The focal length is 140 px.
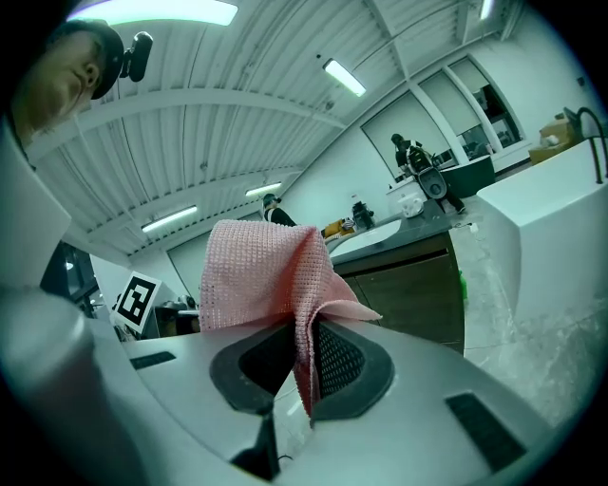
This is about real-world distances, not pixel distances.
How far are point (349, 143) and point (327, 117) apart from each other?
46.29 inches

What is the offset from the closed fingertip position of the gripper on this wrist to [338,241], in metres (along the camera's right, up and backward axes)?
(0.266, 0.049, -0.996)

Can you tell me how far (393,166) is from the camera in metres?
3.048

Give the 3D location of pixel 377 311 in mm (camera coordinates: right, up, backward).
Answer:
(338, -333, -592)

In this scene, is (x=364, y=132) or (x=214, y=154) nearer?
(x=214, y=154)

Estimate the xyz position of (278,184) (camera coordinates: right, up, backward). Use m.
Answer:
(-0.782, 1.660, -4.017)

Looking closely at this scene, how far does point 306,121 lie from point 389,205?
283.5 centimetres

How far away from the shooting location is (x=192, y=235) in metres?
3.676

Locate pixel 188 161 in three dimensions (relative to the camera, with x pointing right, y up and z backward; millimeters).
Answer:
(-1869, 1269, -1744)

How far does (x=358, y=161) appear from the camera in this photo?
3461mm

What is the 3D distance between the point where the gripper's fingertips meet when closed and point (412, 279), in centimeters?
51.3

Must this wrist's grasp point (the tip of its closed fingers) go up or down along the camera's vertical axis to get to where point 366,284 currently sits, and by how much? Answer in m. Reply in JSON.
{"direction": "down", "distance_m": 0.132}

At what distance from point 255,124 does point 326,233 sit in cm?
340.3

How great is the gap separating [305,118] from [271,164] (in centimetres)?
147.7

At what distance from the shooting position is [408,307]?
48.1 centimetres

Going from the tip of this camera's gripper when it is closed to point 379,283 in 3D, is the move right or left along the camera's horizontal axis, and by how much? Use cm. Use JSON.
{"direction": "right", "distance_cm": 30.4}

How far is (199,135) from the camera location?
4.778ft

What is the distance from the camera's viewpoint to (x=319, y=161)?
4.101 m

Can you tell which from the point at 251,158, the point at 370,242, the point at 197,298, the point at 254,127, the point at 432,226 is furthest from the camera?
the point at 197,298

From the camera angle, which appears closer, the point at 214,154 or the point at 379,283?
the point at 379,283

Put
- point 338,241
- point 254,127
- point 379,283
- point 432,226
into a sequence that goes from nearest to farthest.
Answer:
point 432,226 → point 379,283 → point 338,241 → point 254,127

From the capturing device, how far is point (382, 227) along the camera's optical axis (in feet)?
2.476

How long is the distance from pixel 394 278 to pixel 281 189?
535.8cm

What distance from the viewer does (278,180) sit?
4.667 meters

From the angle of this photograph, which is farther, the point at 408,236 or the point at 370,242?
the point at 370,242

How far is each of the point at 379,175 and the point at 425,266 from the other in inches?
146.81

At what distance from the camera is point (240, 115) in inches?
62.37
